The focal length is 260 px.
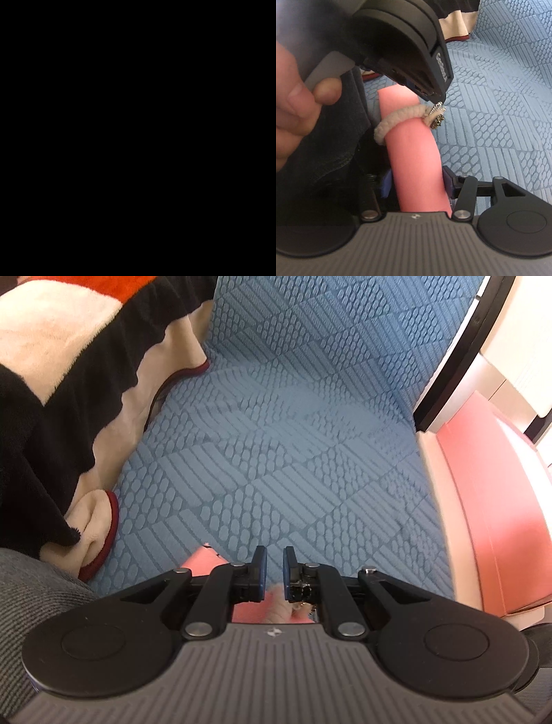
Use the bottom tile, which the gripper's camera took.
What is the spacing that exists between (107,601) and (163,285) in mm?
318

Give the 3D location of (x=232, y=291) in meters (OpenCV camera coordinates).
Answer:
(-0.062, -0.285, 0.278)

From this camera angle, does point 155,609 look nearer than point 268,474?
Yes

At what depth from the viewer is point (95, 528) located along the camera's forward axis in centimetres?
16.2

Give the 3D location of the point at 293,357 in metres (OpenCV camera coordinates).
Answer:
(0.025, -0.210, 0.360)

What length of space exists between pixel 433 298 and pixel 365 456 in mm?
274

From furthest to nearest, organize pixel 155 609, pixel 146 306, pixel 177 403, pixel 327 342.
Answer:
1. pixel 327 342
2. pixel 177 403
3. pixel 146 306
4. pixel 155 609

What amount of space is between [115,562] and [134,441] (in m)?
0.131

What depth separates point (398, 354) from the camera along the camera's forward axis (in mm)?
327

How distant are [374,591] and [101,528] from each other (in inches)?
7.40

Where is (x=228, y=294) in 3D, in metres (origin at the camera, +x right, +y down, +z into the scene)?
(-0.067, -0.281, 0.282)

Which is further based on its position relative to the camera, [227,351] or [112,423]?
[227,351]

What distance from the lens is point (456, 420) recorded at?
0.364 metres

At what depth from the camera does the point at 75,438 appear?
0.153 metres

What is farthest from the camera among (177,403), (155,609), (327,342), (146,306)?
(327,342)

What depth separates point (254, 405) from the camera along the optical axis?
1.035ft

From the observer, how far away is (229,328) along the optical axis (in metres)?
0.326

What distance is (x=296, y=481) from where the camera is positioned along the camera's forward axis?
0.887ft

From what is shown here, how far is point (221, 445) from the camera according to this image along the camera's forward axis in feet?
0.883

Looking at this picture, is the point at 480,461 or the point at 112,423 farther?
the point at 480,461

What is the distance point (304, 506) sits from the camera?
0.257m

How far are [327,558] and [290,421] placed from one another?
17.4 cm

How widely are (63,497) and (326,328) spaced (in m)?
0.377
